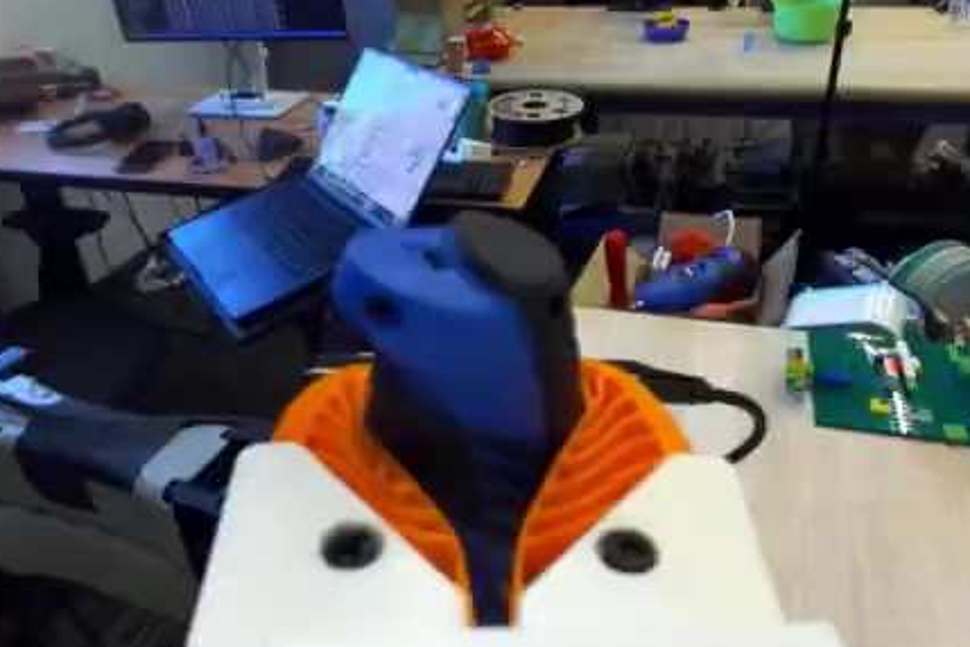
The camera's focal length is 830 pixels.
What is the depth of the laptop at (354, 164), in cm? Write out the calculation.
Physical span: about 42.2 cm
Opposite edges: (208, 301), (448, 78)
Apparent span = sqrt((448 - 208)^2 + (301 - 78)^2) = 328 px
Distance from the camera = focal length * physical span / apparent span = 830 * 42.2 / 328 = 106.8 cm
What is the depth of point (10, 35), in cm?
234.8
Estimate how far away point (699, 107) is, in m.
1.95
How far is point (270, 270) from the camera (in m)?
1.06
